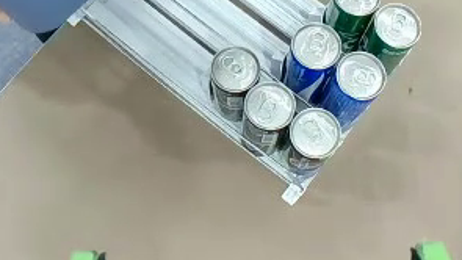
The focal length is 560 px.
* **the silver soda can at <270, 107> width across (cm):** 4.5
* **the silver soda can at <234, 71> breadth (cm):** 4.3
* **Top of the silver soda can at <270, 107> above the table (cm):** 12.6
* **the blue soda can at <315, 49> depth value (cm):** 56.6
